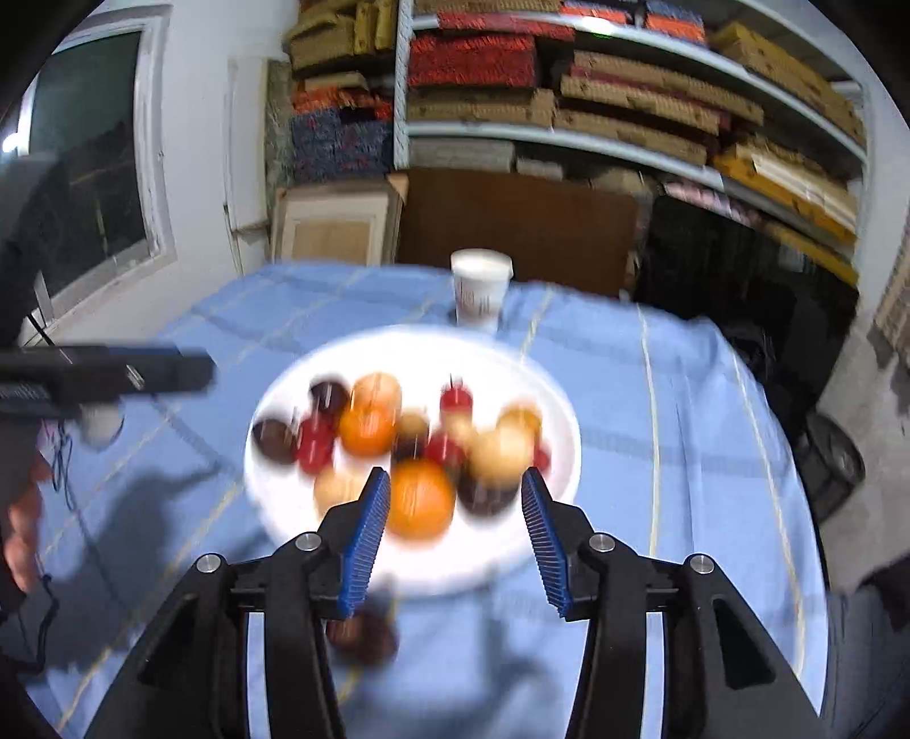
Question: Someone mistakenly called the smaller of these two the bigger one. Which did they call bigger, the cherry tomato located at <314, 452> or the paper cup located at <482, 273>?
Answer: the cherry tomato

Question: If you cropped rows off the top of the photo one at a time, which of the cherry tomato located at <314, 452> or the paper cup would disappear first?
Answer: the paper cup

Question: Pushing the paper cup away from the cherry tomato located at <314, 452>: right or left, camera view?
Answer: right

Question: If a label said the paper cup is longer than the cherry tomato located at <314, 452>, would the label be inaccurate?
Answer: no

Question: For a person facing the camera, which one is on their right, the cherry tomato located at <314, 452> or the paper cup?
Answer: the cherry tomato

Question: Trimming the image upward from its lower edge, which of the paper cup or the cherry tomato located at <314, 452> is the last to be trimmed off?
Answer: the paper cup

